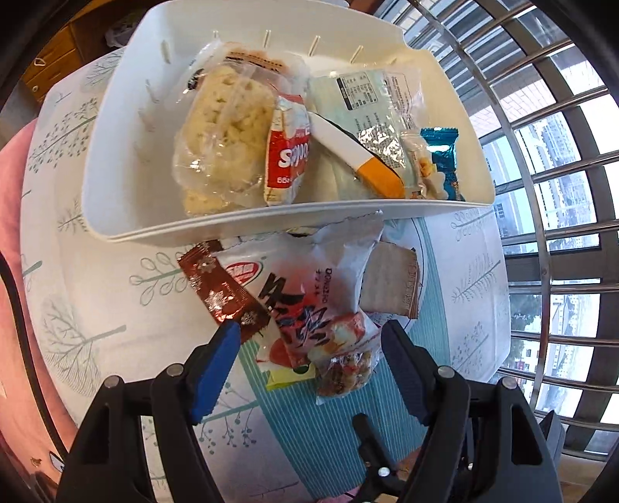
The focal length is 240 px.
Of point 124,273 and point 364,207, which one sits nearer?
point 364,207

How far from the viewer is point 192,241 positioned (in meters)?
0.15

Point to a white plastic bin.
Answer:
(116, 128)

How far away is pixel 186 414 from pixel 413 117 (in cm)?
26.4

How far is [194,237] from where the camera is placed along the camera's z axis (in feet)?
0.44

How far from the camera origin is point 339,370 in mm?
170

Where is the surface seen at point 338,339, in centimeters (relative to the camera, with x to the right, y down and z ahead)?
(1.8, 4.6, 13.7)

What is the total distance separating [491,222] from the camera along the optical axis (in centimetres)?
30.9

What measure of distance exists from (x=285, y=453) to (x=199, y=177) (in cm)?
25.4

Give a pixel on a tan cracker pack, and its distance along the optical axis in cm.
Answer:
(391,283), 19.4 cm

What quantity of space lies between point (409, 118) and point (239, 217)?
186mm

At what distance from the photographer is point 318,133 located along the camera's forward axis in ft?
0.53

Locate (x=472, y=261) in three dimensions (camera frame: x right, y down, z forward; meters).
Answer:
(0.234, -0.001, 0.281)

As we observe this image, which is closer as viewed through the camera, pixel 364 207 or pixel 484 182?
pixel 364 207

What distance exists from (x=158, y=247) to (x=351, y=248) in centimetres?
15.0

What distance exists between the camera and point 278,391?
188 mm

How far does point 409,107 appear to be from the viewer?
18.0 cm

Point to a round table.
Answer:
(97, 279)

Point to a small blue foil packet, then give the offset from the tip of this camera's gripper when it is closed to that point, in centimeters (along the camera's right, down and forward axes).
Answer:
(441, 159), offset (11.1, -12.0, 3.0)

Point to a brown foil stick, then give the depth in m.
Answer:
[221,294], 0.164 m

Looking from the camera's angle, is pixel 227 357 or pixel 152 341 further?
pixel 152 341

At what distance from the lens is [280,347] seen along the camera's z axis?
14.6 cm
